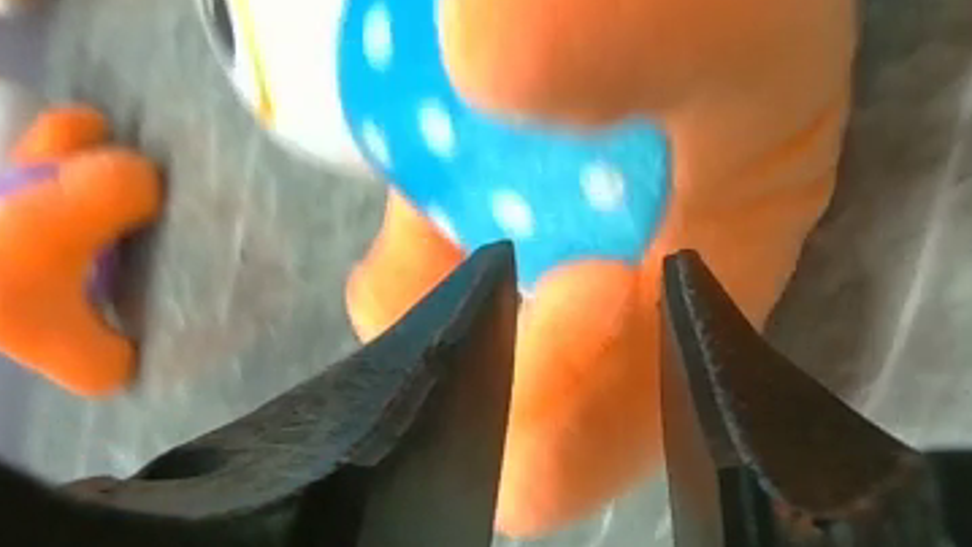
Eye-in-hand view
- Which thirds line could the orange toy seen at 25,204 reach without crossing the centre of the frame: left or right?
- left
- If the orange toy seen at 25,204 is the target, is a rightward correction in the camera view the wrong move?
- yes
